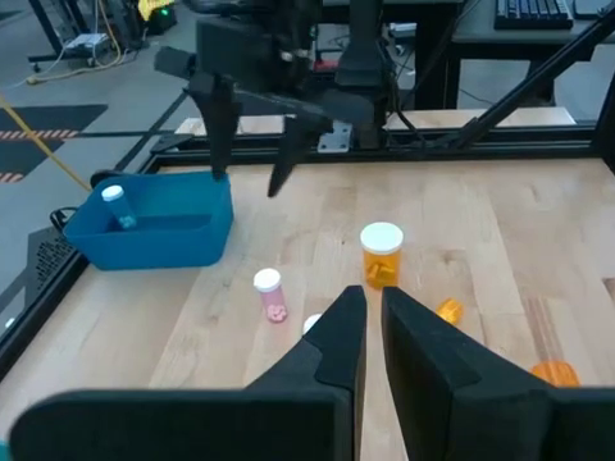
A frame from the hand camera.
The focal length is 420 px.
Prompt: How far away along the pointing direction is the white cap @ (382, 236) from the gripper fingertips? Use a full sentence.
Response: The fingertips would come level with the white cap @ (382, 236) after a forward move of 319 mm.

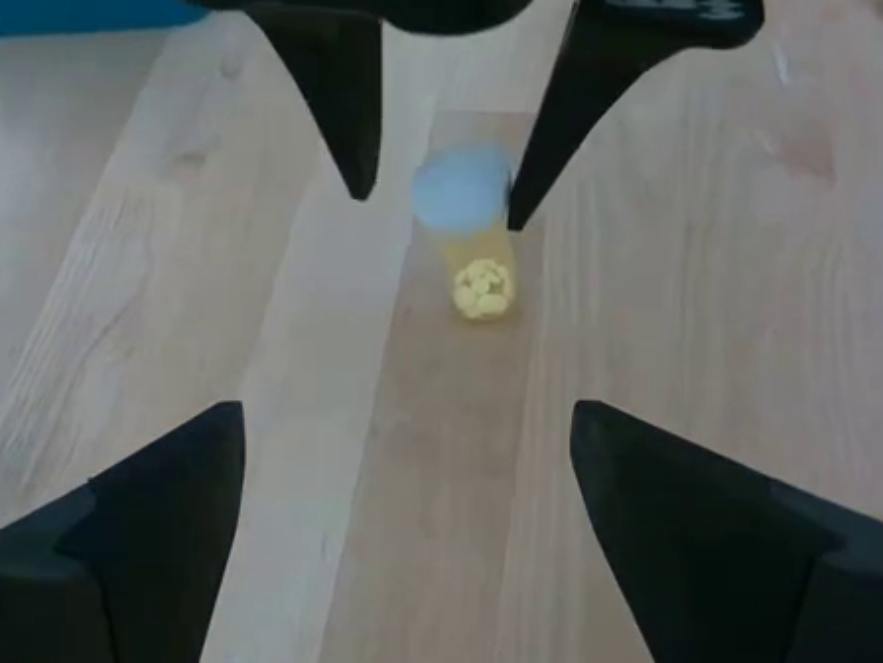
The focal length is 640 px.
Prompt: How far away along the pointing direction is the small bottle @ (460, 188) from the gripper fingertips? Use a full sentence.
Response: The fingertips would come level with the small bottle @ (460, 188) after a forward move of 72 mm.

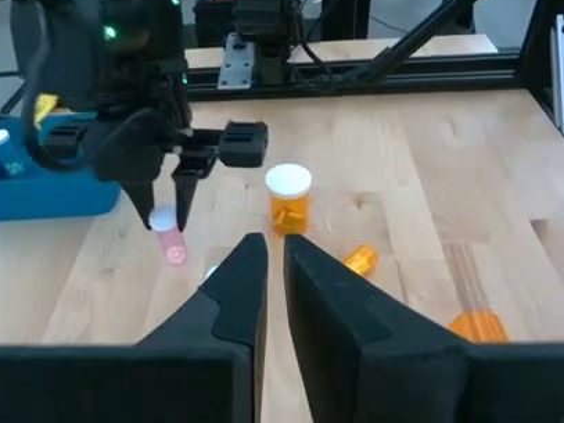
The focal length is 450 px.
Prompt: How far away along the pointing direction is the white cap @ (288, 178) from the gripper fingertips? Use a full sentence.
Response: The fingertips would come level with the white cap @ (288, 178) after a forward move of 319 mm.

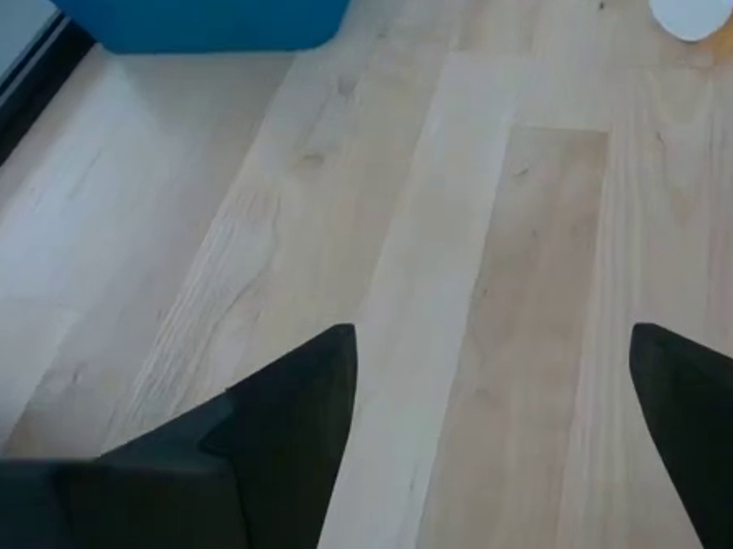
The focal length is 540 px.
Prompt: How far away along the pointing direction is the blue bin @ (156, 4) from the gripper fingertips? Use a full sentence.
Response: The fingertips would come level with the blue bin @ (156, 4) after a forward move of 239 mm.

